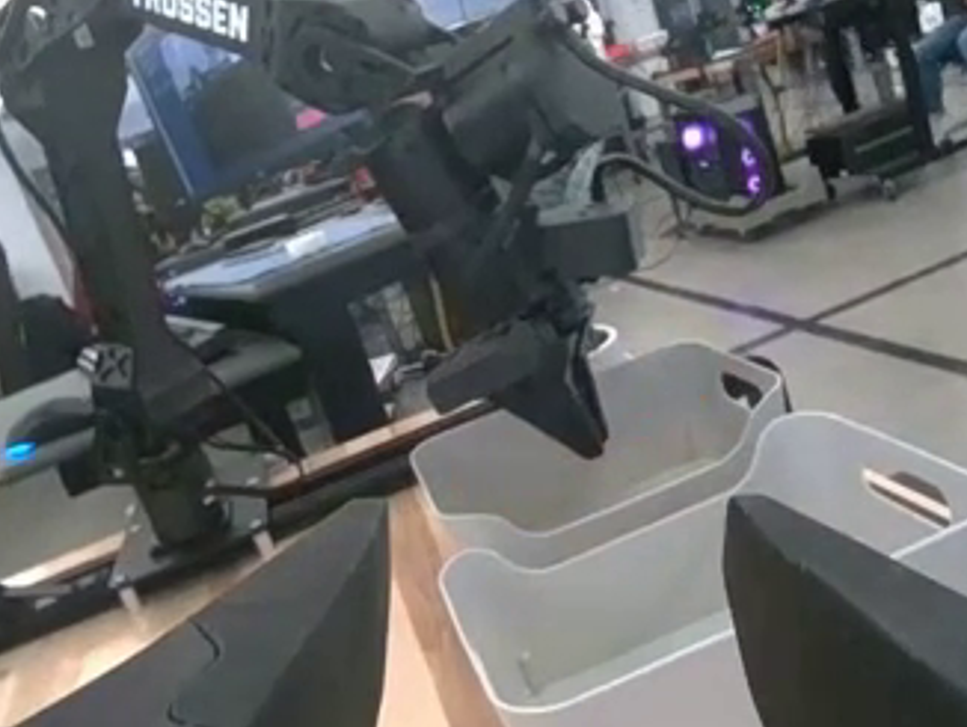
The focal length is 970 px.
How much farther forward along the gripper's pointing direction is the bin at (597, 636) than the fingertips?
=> about 28.5cm
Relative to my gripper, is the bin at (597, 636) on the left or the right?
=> right
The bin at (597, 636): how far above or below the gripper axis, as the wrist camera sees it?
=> 22.5cm down
